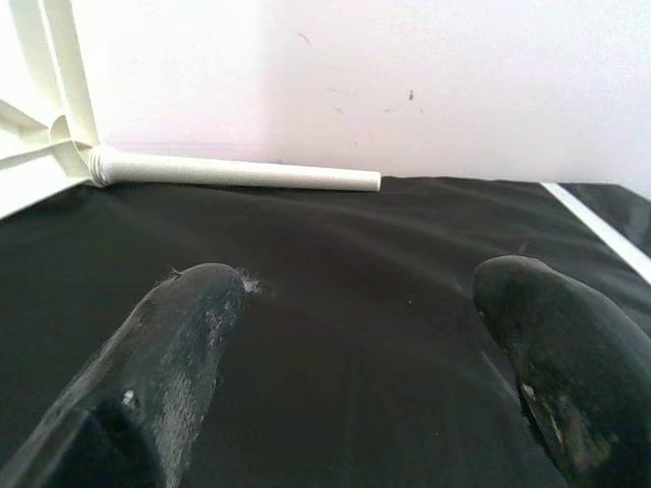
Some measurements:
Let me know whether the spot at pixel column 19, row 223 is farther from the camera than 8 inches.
yes
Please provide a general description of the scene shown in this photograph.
The photograph shows a dark, slightly wrinkled surface in front of a pale wall that bears a few small marks. A cream-coloured object with a tubular leg lies at the upper left, and a white strip crosses the dark surface on the right. Two worn, dark gripper fingers extend into view from the lower left and lower right.
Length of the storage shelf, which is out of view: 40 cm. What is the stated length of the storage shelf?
The stated length of the storage shelf is 40 cm.
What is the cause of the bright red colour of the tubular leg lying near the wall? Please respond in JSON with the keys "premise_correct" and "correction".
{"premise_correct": false, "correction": "The tubular leg is not bright red; it is cream or off-white in colour."}
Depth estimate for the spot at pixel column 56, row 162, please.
19.2 inches
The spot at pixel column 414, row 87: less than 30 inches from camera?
yes
